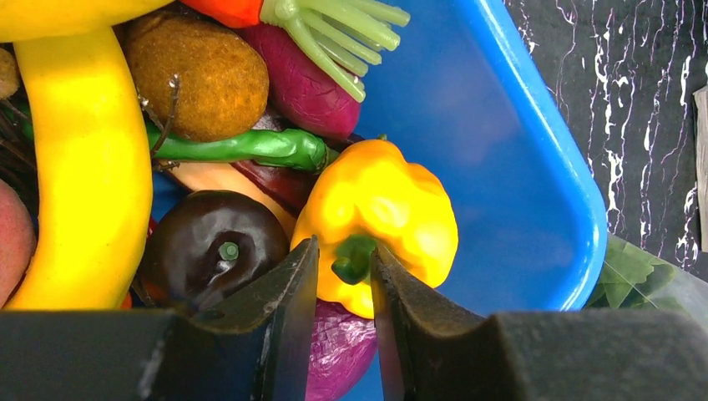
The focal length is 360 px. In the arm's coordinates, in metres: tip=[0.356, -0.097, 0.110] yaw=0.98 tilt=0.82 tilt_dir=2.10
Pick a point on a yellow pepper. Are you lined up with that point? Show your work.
Yellow pepper: at (379, 200)
Going straight down, the gripper lands at: (342, 249)
Error right in the image ≈ 0.011 m
Error up in the image ≈ 0.022 m
Image right, in the arm's axes = (cos(yaw), sin(yaw)) = (cos(0.98), sin(0.98)) = (0.557, 0.830)
Image up, in the arm's axes = (-sin(yaw), cos(yaw)) = (-0.830, 0.557)
Move = error right × image right + error up × image up = 0.011 × (0.557, 0.830) + 0.022 × (-0.830, 0.557) = (-0.012, 0.021) m
New position = tip + move = (0.356, -0.097) + (-0.012, 0.021) = (0.344, -0.076) m
Distance to move = √((-0.012)² + 0.021²) = 0.024 m
Lined up (within 0.02 m)? 0.024 ≥ 0.02, so no
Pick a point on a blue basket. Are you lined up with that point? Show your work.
Blue basket: at (461, 104)
Going straight down, the gripper lands at: (342, 249)
Error right in the image ≈ 0.054 m
Error up in the image ≈ 0.060 m
Image right, in the arm's axes = (cos(yaw), sin(yaw)) = (cos(0.98), sin(0.98)) = (0.557, 0.830)
Image up, in the arm's axes = (-sin(yaw), cos(yaw)) = (-0.830, 0.557)
Move = error right × image right + error up × image up = 0.054 × (0.557, 0.830) + 0.060 × (-0.830, 0.557) = (-0.020, 0.078) m
New position = tip + move = (0.356, -0.097) + (-0.020, 0.078) = (0.336, -0.019) m
Distance to move = √((-0.020)² + 0.078²) = 0.081 m
Lined up (within 0.02 m)? 0.081 ≥ 0.02, so no
